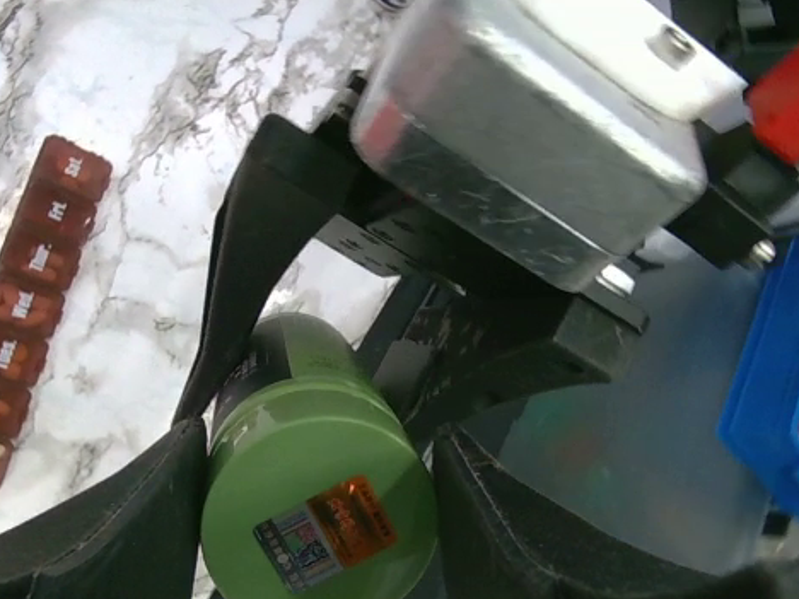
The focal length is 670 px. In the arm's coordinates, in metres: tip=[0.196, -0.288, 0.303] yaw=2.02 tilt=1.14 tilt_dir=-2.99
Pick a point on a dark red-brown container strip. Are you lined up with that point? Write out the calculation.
Dark red-brown container strip: pixel (14, 319)
Where the gripper would land, going straight down: (322, 437)
Gap right in the picture ≈ -0.041 m
Gap up in the picture ≈ 0.074 m
Picture right, in the arm's axes = (cos(yaw), sin(yaw)) = (cos(2.02), sin(2.02)) = (-0.434, 0.901)
Picture up, in the arm's axes = (-sin(yaw), cos(yaw)) = (-0.901, -0.434)
Move = gap right × picture right + gap up × picture up = -0.041 × (-0.434, 0.901) + 0.074 × (-0.901, -0.434) = (-0.049, -0.069) m
Goal = tip + move = (0.196, -0.288) + (-0.049, -0.069) = (0.147, -0.357) m
Length of the move = √((-0.049)² + (-0.069)²) = 0.085 m
Lined up (within 0.02 m)? 0.085 ≥ 0.02, so no
